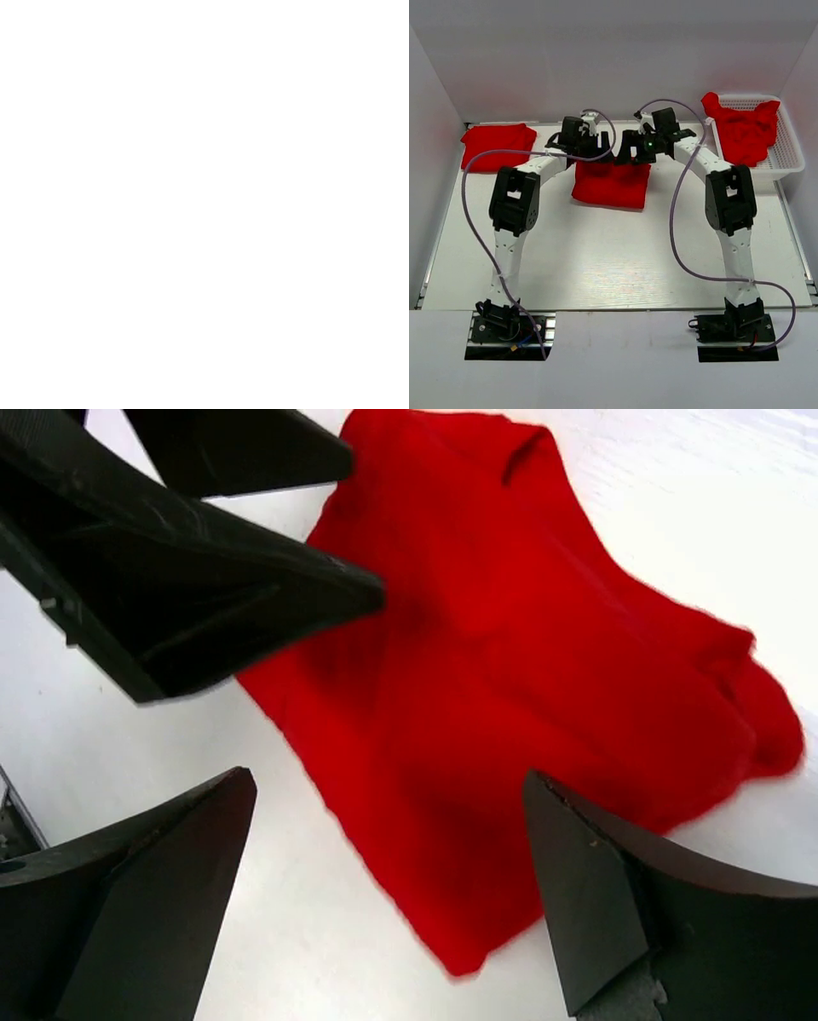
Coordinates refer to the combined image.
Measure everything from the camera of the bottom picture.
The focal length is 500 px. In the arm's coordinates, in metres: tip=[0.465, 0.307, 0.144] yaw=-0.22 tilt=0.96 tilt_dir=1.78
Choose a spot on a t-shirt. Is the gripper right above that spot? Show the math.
T-shirt: pixel (511, 664)
Going straight down, the gripper lands at: (501, 752)
Gap right in the picture ≈ 0.005 m
Gap up in the picture ≈ 0.040 m
Picture right, in the arm's axes = (cos(yaw), sin(yaw)) = (cos(-0.22), sin(-0.22)) = (0.976, -0.218)
Picture up, in the arm's axes = (-sin(yaw), cos(yaw)) = (0.218, 0.976)
Move = gap right × picture right + gap up × picture up = 0.005 × (0.976, -0.218) + 0.040 × (0.218, 0.976) = (0.014, 0.038) m
Target = tip + move = (0.465, 0.307) + (0.014, 0.038) = (0.479, 0.345) m
Length of the move = √(0.014² + 0.038²) = 0.040 m
Lined up (within 0.02 m)? 0.040 ≥ 0.02, so no
